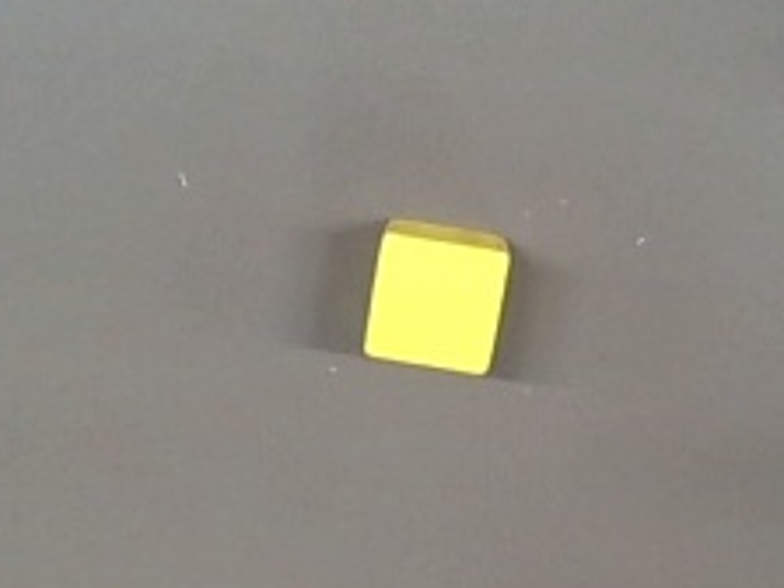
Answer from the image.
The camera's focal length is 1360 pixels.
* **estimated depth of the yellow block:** 0.522m
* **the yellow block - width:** 0.051m
